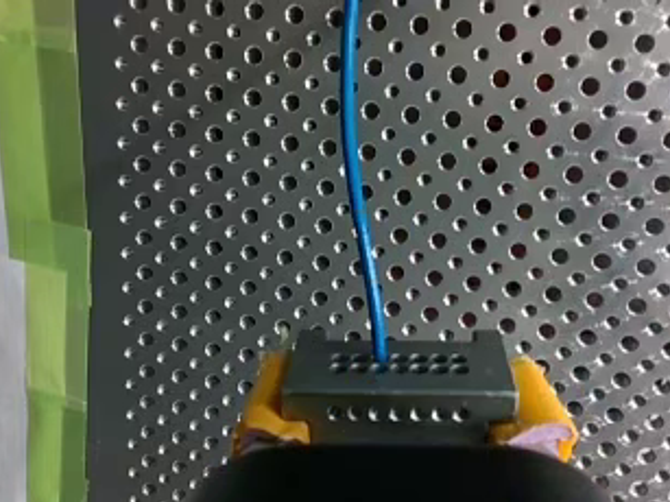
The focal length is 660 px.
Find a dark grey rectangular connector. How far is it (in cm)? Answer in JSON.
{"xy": [424, 398], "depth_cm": 11.2}
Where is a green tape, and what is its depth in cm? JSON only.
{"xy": [29, 25], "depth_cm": 33.7}
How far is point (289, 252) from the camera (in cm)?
34.7
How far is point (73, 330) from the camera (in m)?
0.385
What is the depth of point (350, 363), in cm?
12.0
